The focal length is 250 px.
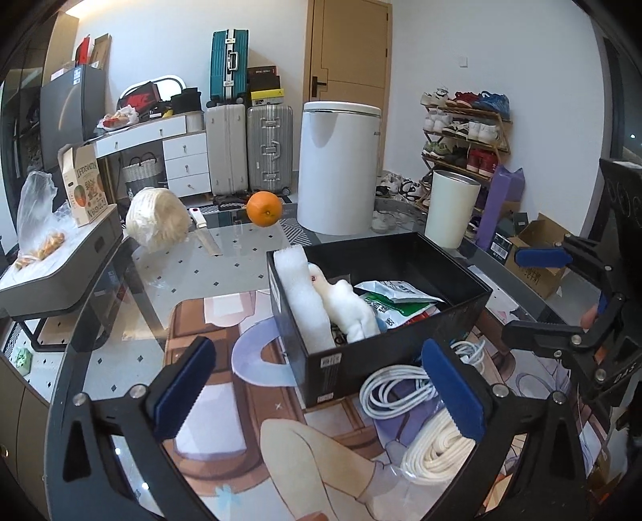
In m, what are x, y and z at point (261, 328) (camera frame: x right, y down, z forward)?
(-0.059, 0.062, 0.237)

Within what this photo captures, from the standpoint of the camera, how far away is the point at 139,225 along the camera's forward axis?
1.014 feet

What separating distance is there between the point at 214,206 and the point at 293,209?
1440 mm

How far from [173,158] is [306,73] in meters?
1.40

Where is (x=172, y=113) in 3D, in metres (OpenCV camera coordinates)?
(-1.073, -1.118, 1.300)

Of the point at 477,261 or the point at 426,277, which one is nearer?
the point at 426,277

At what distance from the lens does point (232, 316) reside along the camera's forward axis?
24.8 cm

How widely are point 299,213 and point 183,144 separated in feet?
5.20

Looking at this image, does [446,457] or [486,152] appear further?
[486,152]

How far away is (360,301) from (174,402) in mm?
146

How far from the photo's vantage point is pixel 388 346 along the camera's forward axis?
0.15 m

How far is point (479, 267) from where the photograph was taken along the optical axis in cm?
35.6

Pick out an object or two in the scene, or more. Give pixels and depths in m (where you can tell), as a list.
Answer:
- glass worktop [225,257]
- printed mat [225,361]: 0.200 m
- thick cream rope coil [433,453]

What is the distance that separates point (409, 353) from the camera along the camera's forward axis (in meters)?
0.17

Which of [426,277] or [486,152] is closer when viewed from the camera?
[426,277]

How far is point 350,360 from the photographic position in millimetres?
145

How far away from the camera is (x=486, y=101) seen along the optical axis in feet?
3.23

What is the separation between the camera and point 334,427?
0.513 ft
